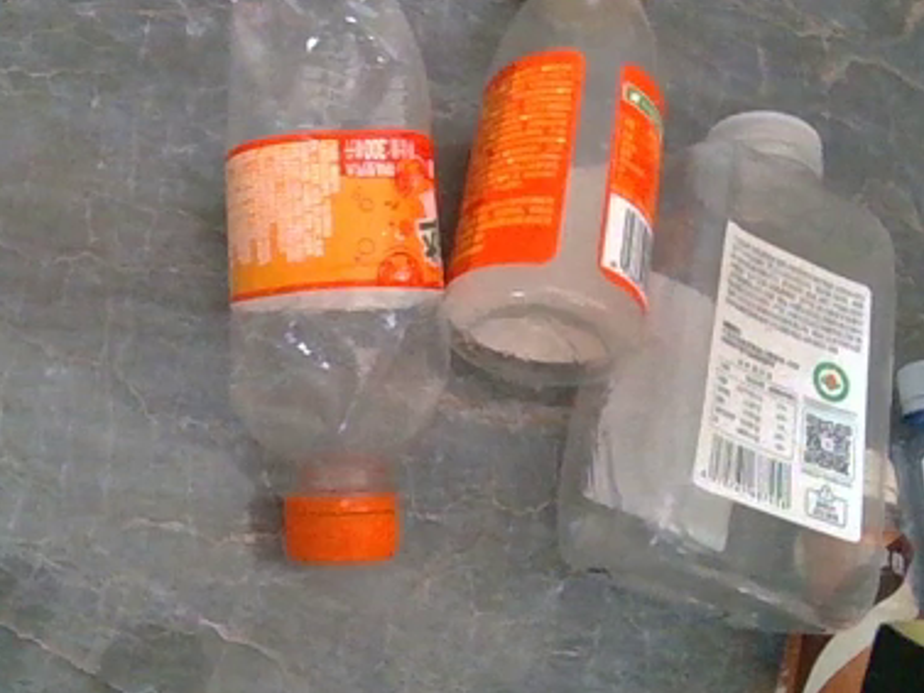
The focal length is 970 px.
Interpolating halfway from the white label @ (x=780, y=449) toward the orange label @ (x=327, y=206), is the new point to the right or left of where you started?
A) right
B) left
B

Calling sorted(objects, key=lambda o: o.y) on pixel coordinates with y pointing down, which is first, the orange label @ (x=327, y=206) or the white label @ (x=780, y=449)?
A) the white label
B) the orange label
B

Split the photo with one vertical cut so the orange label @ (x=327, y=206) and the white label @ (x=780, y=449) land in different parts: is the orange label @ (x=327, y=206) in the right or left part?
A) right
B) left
B

